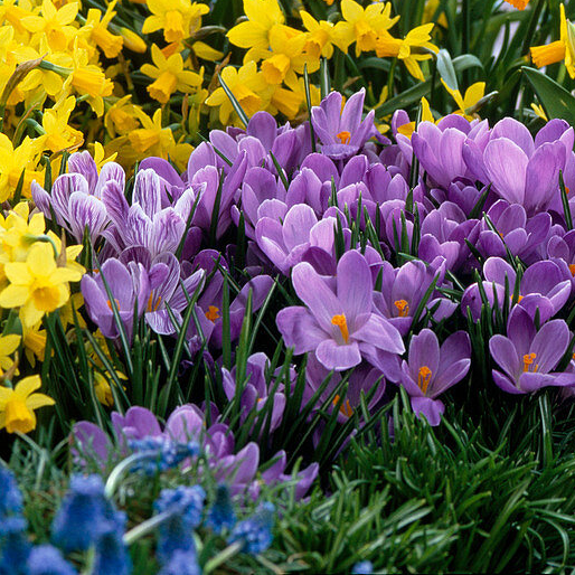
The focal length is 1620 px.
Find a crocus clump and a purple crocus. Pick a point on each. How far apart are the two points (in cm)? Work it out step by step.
Crocus clump: at (397, 255), depth ~ 92.0 cm
Purple crocus: at (338, 316), depth ~ 85.3 cm
Offset in the image plane ~ 3.9 cm
Depth offset = 92.0 - 85.3 = 6.7 cm
Straight-line distance = sqrt(offset in the image plane**2 + depth offset**2) = sqrt(3.9**2 + 6.7**2) = 7.8 cm
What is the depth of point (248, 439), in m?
0.837
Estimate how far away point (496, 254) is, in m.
0.923
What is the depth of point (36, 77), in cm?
96.3
